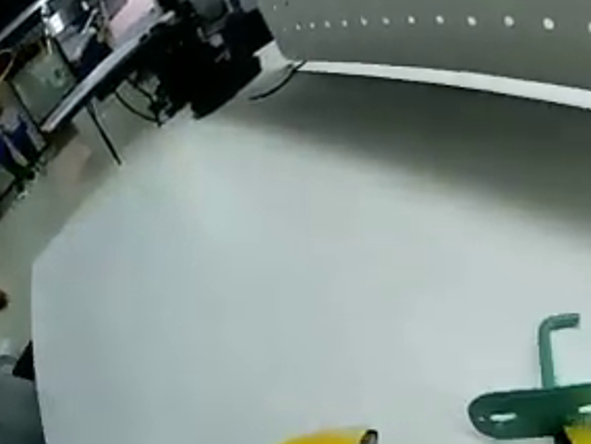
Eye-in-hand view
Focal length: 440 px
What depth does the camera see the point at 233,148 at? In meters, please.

0.377

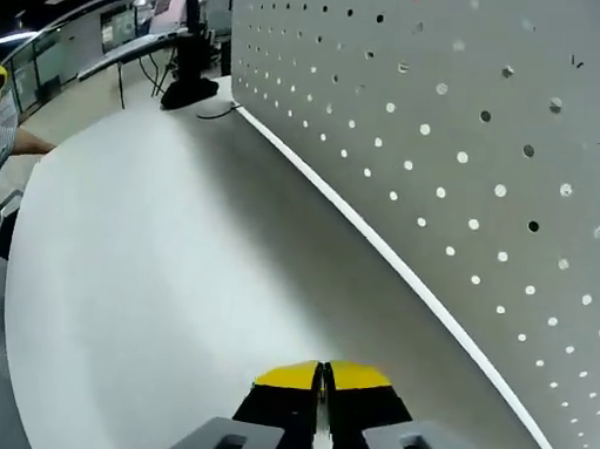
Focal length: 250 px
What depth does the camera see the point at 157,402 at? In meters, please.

0.101

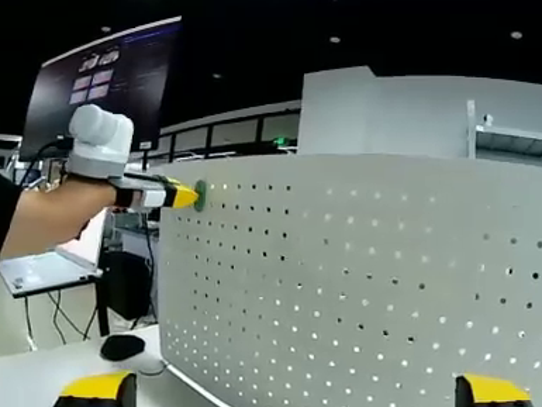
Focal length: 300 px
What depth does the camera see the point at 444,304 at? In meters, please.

0.215

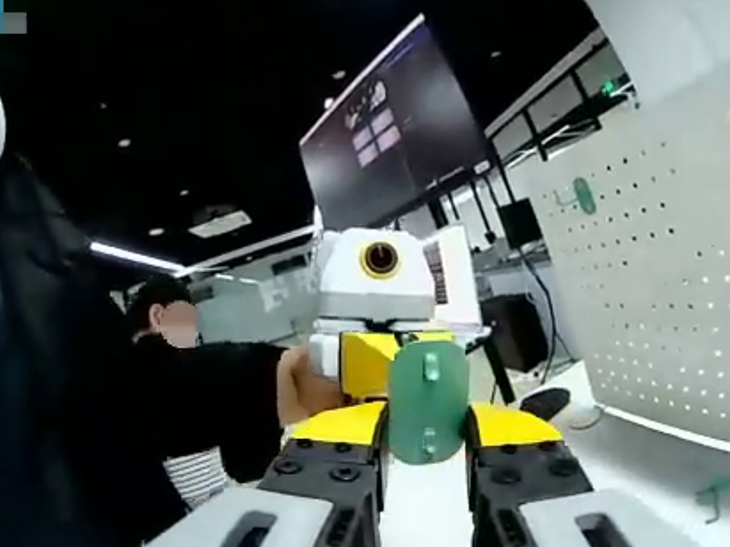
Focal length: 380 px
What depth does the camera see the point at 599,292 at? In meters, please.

0.390

